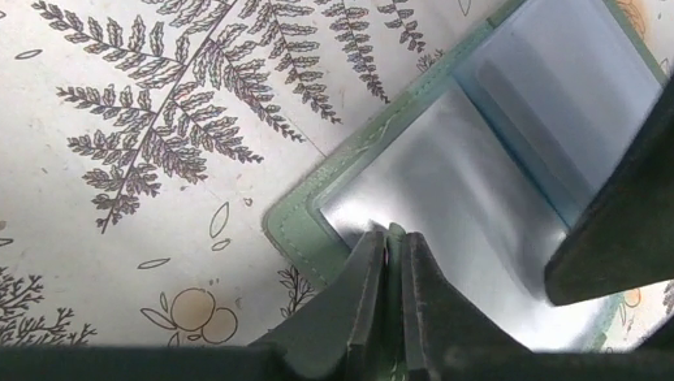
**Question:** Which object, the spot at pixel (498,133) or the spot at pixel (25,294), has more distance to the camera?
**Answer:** spot at pixel (498,133)

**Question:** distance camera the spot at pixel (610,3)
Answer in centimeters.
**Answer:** 20.9

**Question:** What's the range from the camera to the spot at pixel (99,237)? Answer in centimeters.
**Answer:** 13.3

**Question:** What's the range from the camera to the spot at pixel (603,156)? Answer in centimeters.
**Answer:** 19.3

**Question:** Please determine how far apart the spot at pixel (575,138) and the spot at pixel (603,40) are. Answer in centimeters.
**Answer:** 4.5

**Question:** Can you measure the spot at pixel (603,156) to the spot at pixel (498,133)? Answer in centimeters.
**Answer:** 4.6

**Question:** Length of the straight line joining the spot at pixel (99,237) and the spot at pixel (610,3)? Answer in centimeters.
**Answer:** 19.9

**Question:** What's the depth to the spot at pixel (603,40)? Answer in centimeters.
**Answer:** 20.3

